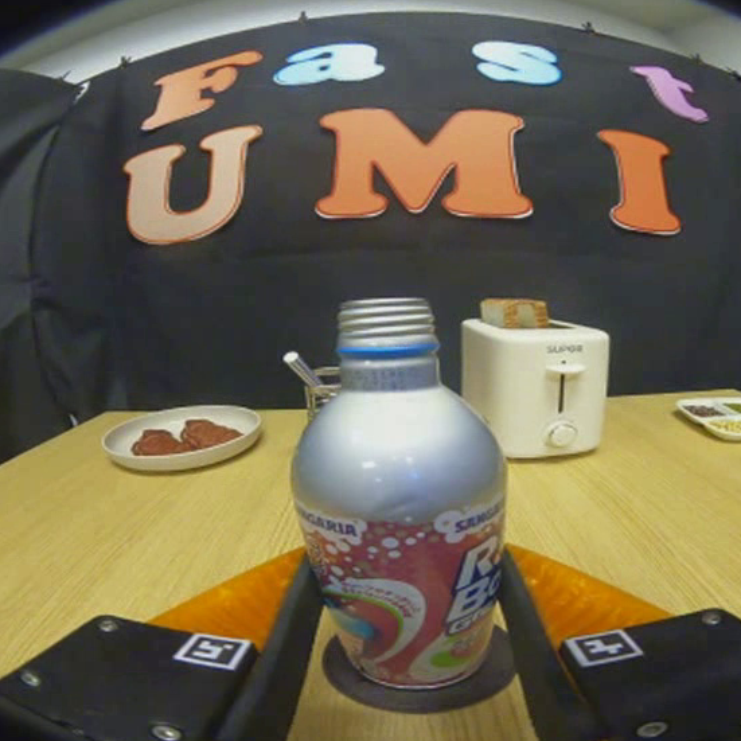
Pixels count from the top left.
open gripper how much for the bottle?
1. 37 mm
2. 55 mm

2

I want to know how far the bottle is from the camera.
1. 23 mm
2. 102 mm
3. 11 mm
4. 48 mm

2

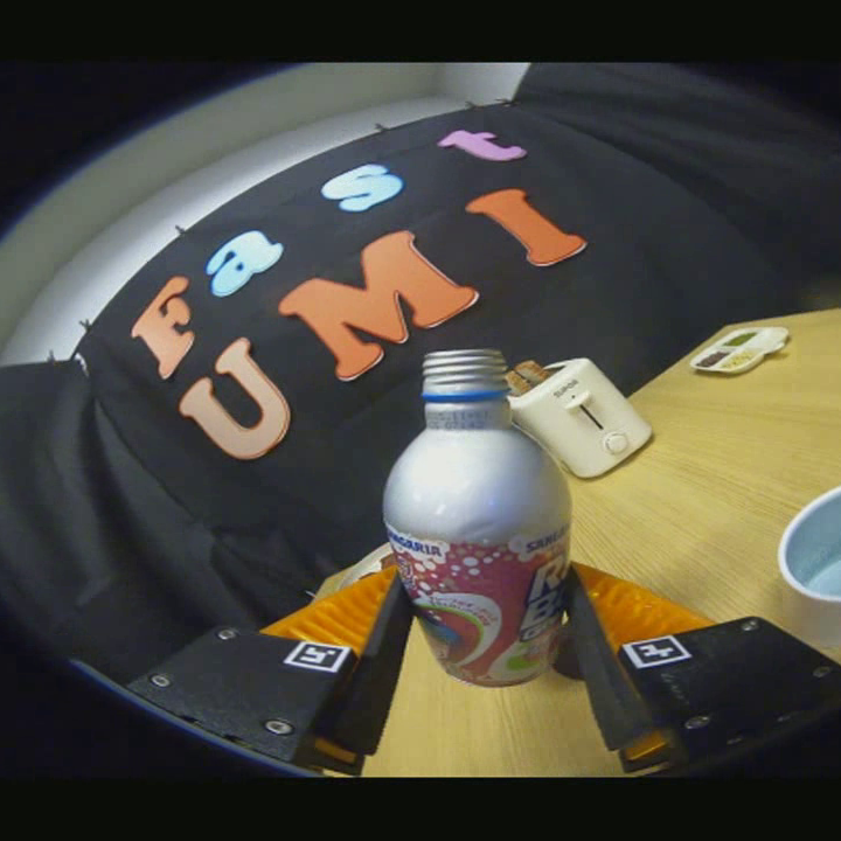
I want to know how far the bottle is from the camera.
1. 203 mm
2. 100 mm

2

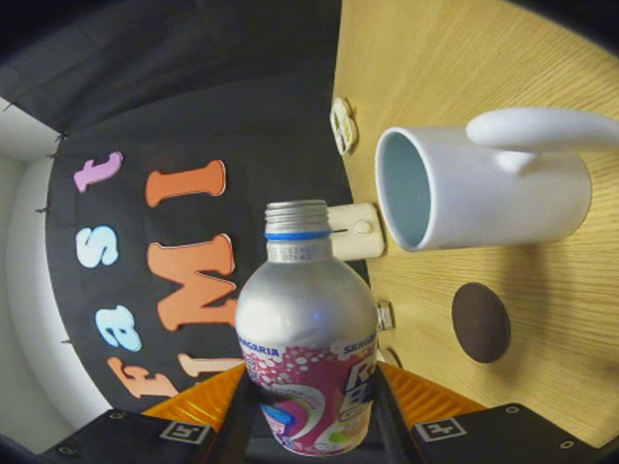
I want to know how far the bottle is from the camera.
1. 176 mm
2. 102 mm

2

